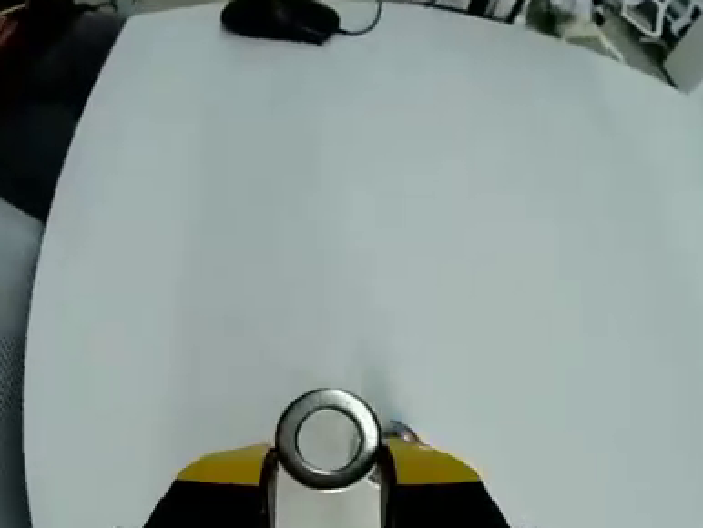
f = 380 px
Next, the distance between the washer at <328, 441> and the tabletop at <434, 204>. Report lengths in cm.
I get 16.6 centimetres.

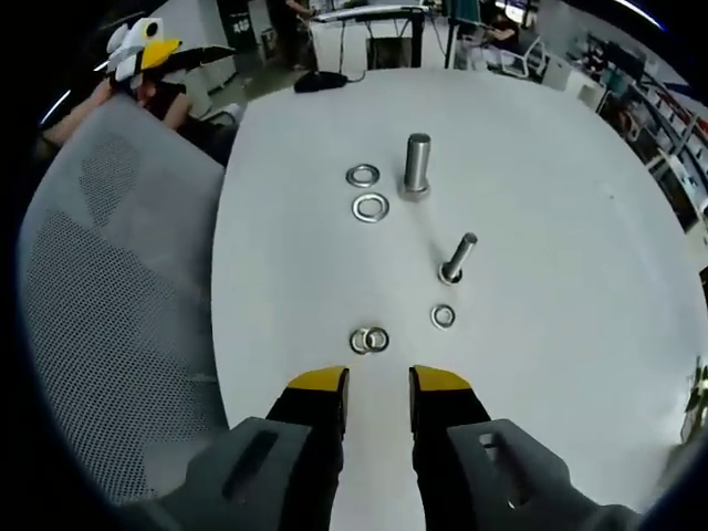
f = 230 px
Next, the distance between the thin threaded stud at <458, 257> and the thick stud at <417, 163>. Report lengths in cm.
I get 9.1 centimetres.

